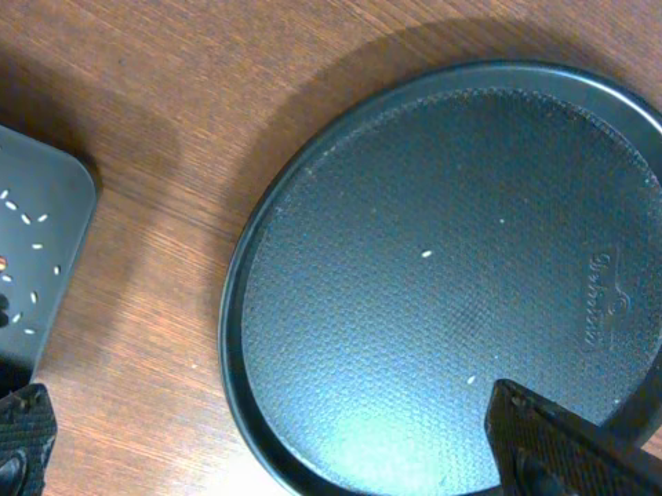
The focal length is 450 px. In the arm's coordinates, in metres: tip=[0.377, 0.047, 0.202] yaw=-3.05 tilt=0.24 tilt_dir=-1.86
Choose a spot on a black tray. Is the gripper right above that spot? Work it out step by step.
Black tray: at (473, 248)
Where the gripper would land: (245, 229)
Error right in the image ≈ 0.163 m
Error up in the image ≈ -0.018 m
Image right, in the arm's axes = (cos(yaw), sin(yaw)) = (cos(-3.05), sin(-3.05)) = (-0.996, -0.091)
Image up, in the arm's axes = (-sin(yaw), cos(yaw)) = (0.091, -0.996)
Move = error right · image right + error up · image up = 0.163 · (-0.996, -0.091) + (-0.018) · (0.091, -0.996) = (-0.164, 0.003) m
Goal = tip + move = (0.377, 0.047) + (-0.164, 0.003) = (0.213, 0.050) m
Distance to move = √((-0.164)² + 0.003²) = 0.164 m
Lined up (within 0.02 m)? 0.164 ≥ 0.02, so no
